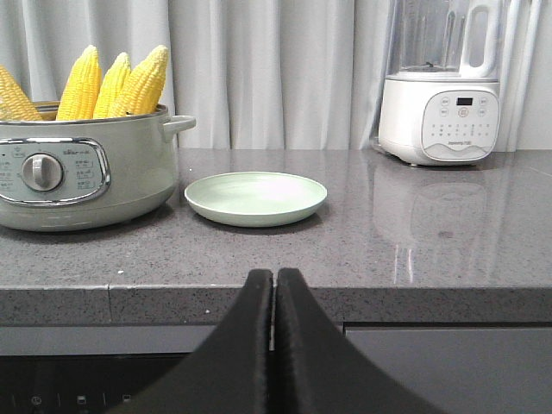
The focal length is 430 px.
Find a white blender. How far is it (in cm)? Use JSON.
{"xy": [440, 105], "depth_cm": 77.4}
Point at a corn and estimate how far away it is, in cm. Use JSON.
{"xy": [79, 97], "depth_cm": 60.5}
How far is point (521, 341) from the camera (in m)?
0.438
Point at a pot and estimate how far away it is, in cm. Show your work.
Location: (90, 172)
Edge pixels: (92, 120), (103, 225)
Size in the image = √((103 − 92)² + (225 − 120)²) = 106 px
Physical size ≈ 12.0 cm
Depth = focal length × physical size / size in the image = 430 × 12.0 / 106 = 48.7 cm
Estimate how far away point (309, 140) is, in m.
1.006
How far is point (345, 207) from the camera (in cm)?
61.0
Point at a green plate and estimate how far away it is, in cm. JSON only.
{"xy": [254, 198], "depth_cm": 61.6}
